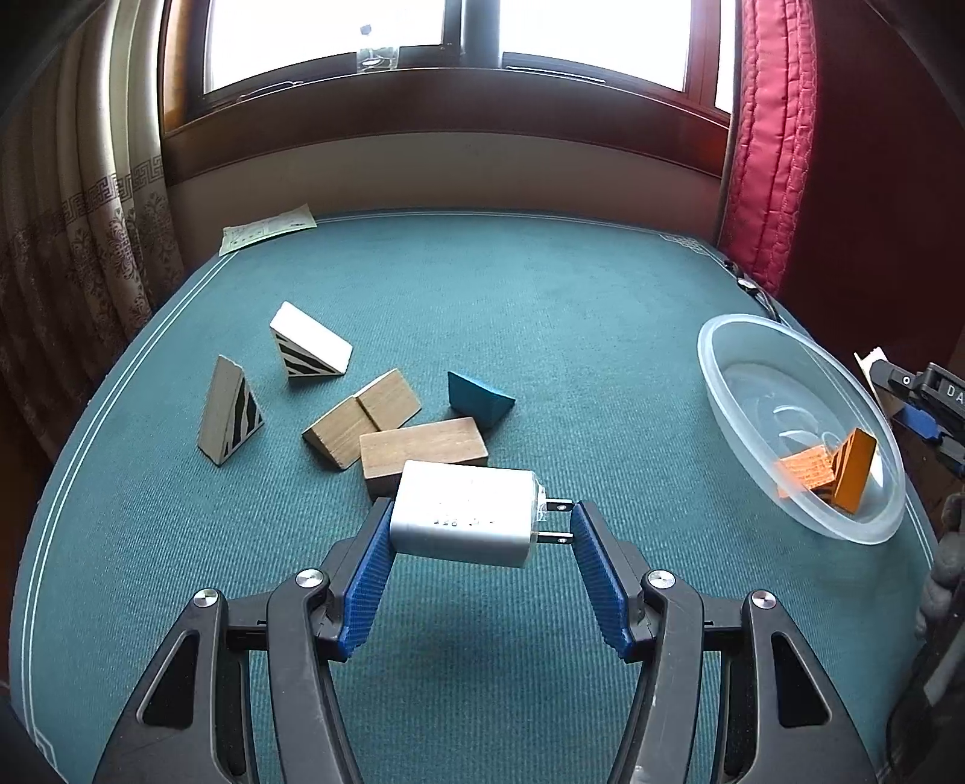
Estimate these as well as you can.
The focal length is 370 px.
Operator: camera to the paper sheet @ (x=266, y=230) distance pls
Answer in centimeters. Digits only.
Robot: 41.9
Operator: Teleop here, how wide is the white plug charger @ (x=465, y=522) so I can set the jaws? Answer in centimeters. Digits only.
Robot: 3.0
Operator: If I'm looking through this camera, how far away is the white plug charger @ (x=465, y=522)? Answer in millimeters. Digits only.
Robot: 104
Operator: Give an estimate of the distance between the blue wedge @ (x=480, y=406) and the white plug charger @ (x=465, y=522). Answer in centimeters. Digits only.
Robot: 9.9
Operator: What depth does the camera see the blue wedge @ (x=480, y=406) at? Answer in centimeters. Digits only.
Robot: 19.7
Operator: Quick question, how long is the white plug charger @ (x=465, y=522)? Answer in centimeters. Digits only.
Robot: 4.5
